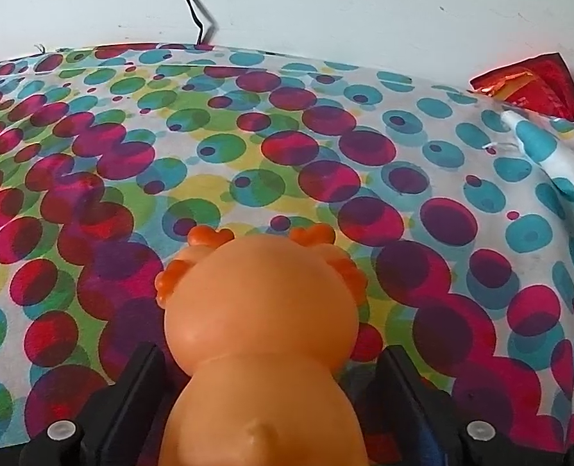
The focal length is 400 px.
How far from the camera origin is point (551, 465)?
6.1cm

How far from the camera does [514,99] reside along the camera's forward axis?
0.24 meters

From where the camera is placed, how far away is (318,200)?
0.561ft

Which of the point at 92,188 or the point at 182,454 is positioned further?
the point at 92,188

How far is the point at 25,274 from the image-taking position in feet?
0.46

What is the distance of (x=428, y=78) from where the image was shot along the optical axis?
0.857 ft

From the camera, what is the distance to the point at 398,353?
4.05 inches

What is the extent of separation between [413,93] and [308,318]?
205 mm

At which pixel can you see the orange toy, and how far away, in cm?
(262, 362), 8.1 cm

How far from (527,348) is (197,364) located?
0.12 m

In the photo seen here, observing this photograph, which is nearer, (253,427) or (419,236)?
(253,427)

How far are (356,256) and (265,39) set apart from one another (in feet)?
0.63

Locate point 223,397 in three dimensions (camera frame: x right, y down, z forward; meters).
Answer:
(-0.013, 0.033, 0.074)

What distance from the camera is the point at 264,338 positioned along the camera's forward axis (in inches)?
3.34

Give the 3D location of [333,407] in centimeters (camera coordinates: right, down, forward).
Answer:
(1.0, 3.6, 7.6)

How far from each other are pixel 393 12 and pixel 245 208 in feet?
0.58

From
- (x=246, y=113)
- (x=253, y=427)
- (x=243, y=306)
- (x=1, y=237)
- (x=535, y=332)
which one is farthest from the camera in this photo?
(x=246, y=113)

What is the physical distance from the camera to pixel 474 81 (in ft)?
0.83
